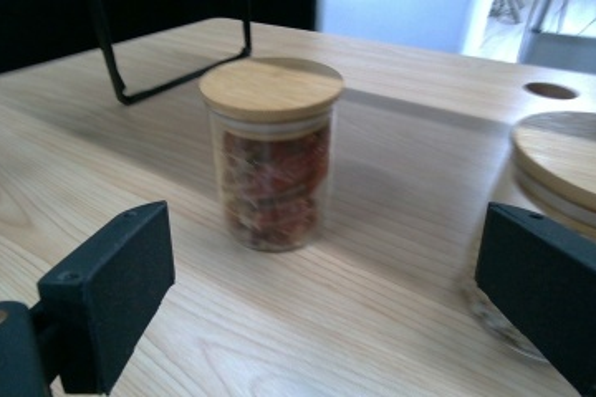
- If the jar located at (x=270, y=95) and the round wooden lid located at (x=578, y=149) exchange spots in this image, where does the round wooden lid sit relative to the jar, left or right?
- Left.
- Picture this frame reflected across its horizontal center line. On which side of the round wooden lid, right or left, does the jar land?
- Left.
